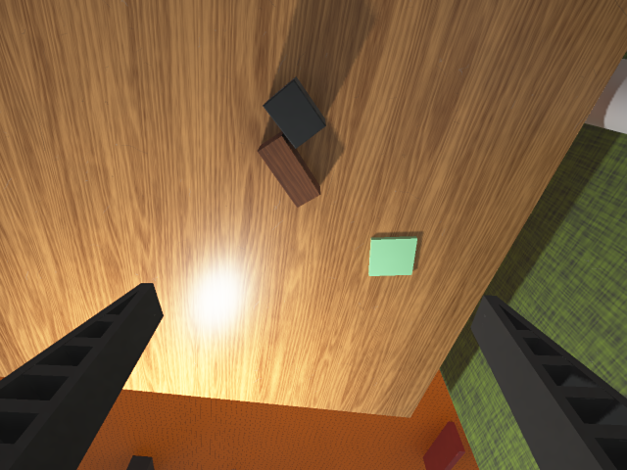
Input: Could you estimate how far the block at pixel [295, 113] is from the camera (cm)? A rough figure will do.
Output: Looks like 35 centimeters.
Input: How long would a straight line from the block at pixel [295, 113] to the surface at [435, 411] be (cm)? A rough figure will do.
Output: That's roughly 257 centimeters.
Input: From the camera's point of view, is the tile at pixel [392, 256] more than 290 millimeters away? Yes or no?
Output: Yes.
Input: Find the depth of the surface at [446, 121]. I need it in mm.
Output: I'd estimate 404 millimeters.
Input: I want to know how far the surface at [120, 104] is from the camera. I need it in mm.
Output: The camera is 393 millimeters from the surface at [120, 104].
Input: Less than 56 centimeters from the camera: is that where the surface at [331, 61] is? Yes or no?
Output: Yes.
